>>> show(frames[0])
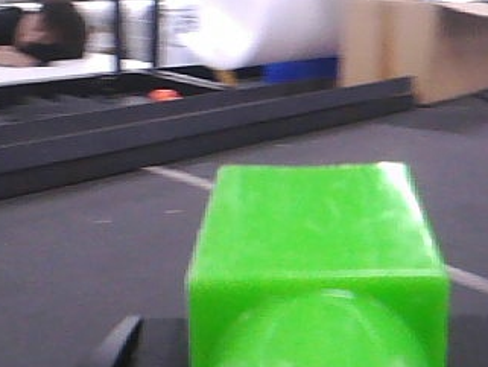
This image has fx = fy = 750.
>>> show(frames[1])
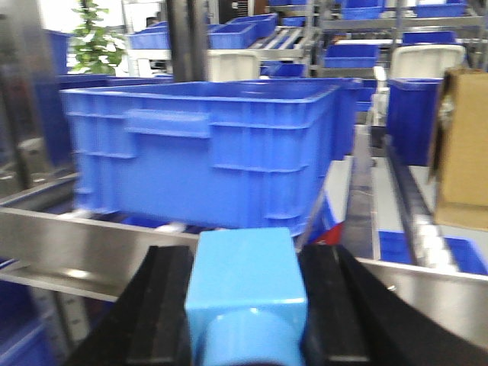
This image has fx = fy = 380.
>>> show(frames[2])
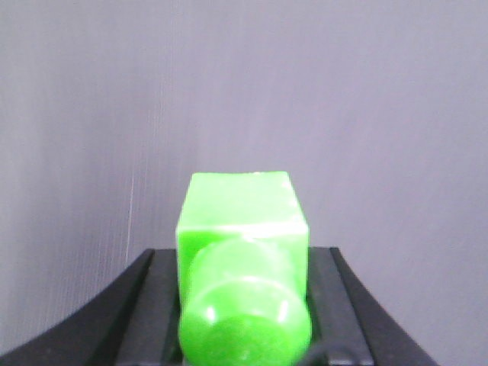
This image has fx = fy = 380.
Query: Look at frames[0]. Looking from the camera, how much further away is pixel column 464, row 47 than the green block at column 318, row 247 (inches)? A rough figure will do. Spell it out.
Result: sixty-nine inches
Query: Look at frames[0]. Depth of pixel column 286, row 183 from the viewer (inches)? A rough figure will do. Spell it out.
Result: five inches
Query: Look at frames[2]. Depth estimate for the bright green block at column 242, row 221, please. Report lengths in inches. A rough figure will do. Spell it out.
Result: four inches
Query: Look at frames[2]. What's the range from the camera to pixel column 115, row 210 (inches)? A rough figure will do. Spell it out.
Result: eleven inches
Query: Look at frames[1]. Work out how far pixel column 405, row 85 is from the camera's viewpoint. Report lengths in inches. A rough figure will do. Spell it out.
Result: thirty-six inches
